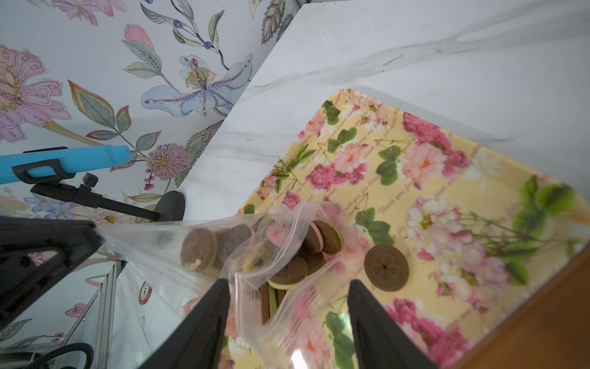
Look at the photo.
the brown round cookie near x=386, y=263 forward distance from tips along the tool axis: 4.7 cm.
EE-frame delta to the yellow floral tray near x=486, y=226: Right by 12.7 cm, up by 0.2 cm, forward by 4.4 cm.
sideways offset of the brown round cookie near x=386, y=263 from fingertips: Right by 7.1 cm.
